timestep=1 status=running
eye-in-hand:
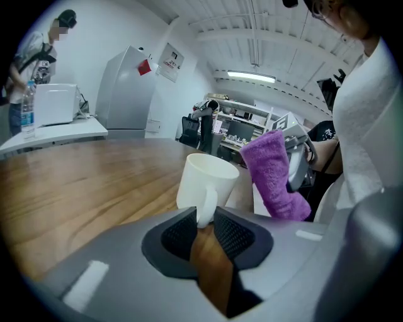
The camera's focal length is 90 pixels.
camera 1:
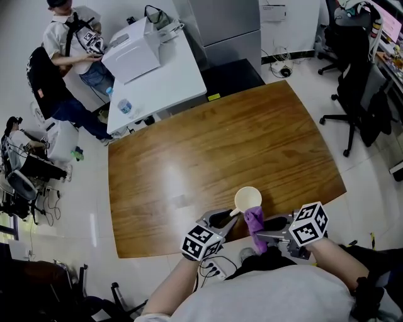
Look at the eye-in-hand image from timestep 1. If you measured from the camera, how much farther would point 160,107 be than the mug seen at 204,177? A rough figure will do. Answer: 145 cm.
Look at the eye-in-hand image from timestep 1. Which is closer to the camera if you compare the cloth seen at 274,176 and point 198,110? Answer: The cloth seen at 274,176.
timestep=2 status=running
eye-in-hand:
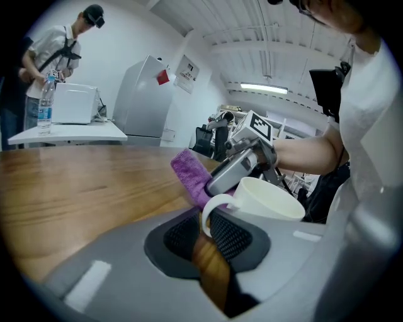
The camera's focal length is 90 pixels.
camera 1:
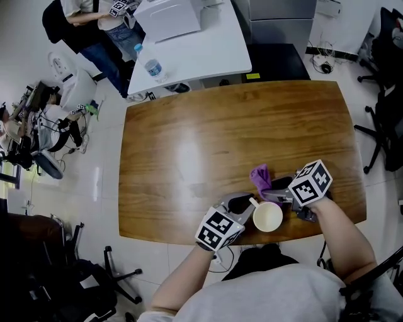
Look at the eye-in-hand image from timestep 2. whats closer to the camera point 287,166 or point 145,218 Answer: Point 145,218.
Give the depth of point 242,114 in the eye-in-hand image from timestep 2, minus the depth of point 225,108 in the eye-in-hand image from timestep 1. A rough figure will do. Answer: -46 cm.
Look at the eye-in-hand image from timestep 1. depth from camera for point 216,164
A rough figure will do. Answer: 18 cm.
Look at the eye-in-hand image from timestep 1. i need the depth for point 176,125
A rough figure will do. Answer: 220 cm.
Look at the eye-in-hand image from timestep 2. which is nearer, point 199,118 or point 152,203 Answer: Point 152,203.
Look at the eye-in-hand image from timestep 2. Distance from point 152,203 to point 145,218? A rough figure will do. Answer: 3 cm.
